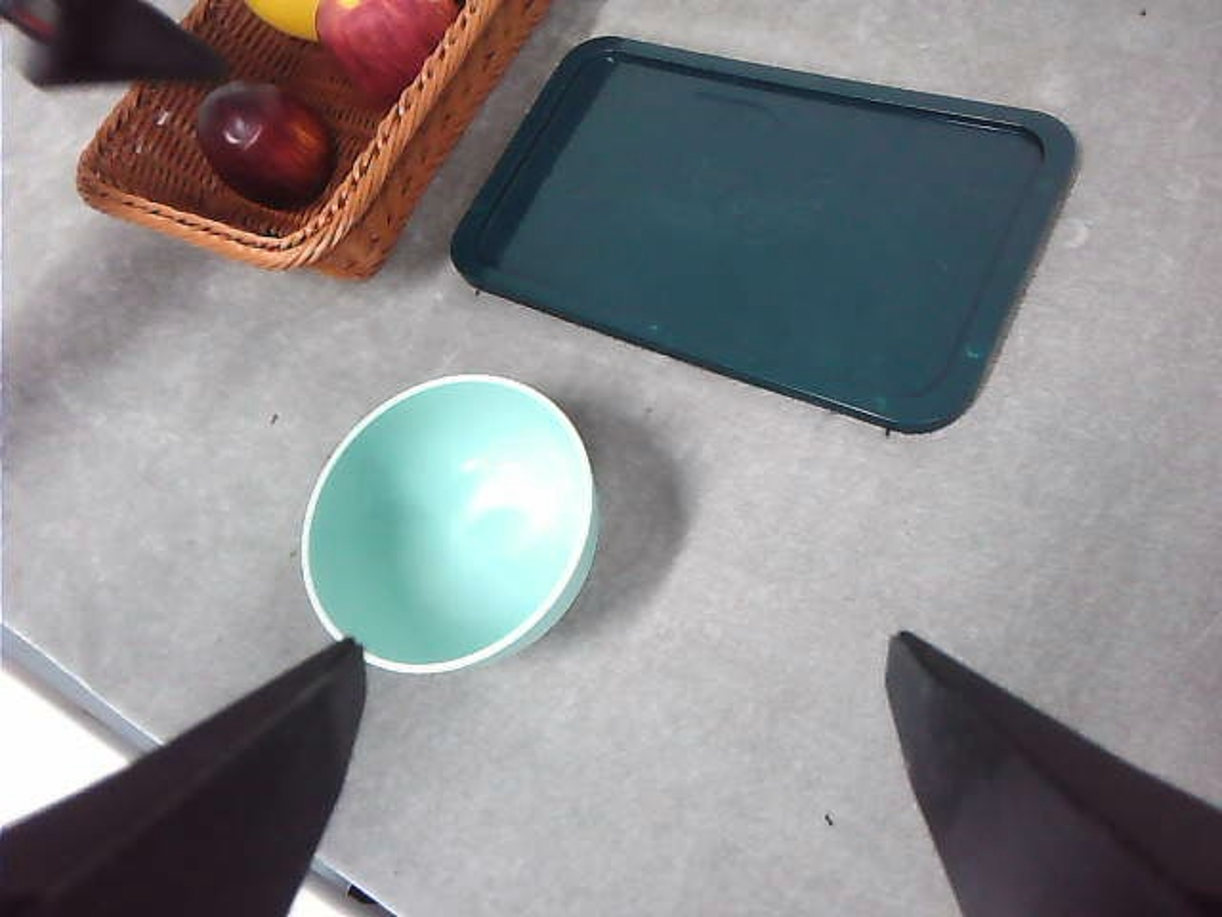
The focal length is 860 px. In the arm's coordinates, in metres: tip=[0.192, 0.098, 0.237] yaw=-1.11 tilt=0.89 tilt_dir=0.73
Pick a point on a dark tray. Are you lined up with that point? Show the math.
Dark tray: at (764, 220)
Spot straight below the gripper: (809, 810)
Offset right in the image ~ 0.005 m (measured in the arm's xy plane; from this camera angle, the point appears left of the landing spot)
Offset up in the image ~ 0.257 m
Image right, in the arm's axes = (cos(yaw), sin(yaw)) = (cos(-1.11), sin(-1.11)) = (0.445, -0.896)
Image up, in the arm's axes = (-sin(yaw), cos(yaw)) = (0.896, 0.445)
Move = offset right * image right + offset up * image up = 0.005 * (0.445, -0.896) + 0.257 * (0.896, 0.445) = (0.232, 0.110) m
New position = tip + move = (0.192, 0.098) + (0.232, 0.110) = (0.424, 0.208) m
Length of the move = sqrt(0.232**2 + 0.110**2) = 0.257 m
Lined up (within 0.02 m)? 0.257 >= 0.02, so no
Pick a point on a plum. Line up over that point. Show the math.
Plum: at (268, 144)
Spot straight below the gripper: (809, 810)
Offset right in the image ~ -0.240 m
Offset up in the image ~ 0.319 m
Image right, in the arm's axes = (cos(yaw), sin(yaw)) = (cos(-1.11), sin(-1.11)) = (0.445, -0.896)
Image up, in the arm's axes = (-sin(yaw), cos(yaw)) = (0.896, 0.445)
Move = offset right * image right + offset up * image up = -0.240 * (0.445, -0.896) + 0.319 * (0.896, 0.445) = (0.179, 0.357) m
New position = tip + move = (0.192, 0.098) + (0.179, 0.357) = (0.371, 0.455) m
Length of the move = sqrt(0.179**2 + 0.357**2) = 0.399 m
Lined up before moving (within 0.02 m)? 0.399 >= 0.02, so no
